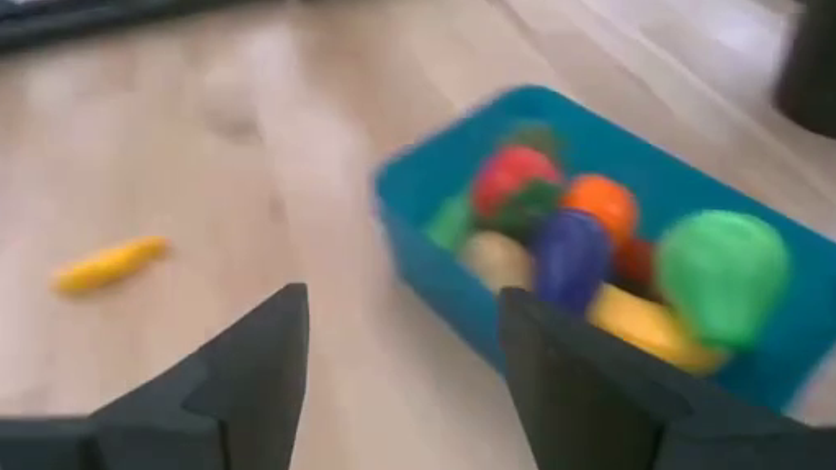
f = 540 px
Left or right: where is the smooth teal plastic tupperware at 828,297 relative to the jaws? Right.
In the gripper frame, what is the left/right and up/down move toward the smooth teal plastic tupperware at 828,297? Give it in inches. 7.3 in to the right, 2.0 in down.
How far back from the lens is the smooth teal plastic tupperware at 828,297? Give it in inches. Roughly 8.8 in.
